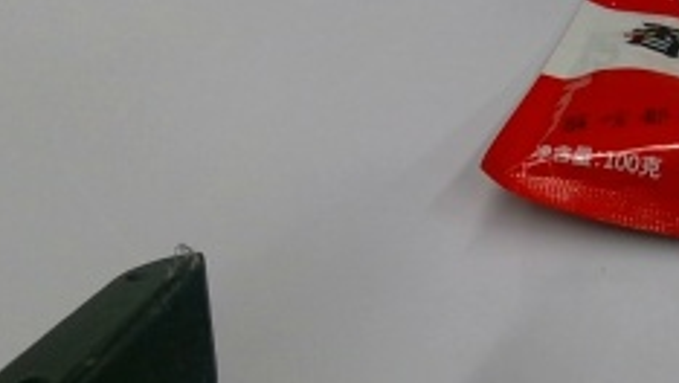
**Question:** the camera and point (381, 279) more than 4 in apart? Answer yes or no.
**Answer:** yes

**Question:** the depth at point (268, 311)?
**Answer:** That's 7.3 in.

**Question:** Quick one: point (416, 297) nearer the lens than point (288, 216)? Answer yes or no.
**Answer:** yes

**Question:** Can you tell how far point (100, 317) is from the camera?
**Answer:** It's about 3.1 in away.

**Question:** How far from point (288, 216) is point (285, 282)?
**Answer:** It's about 1.0 in.

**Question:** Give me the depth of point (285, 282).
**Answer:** The depth is 7.6 in.

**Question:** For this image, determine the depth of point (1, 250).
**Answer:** Estimated at 8.8 in.

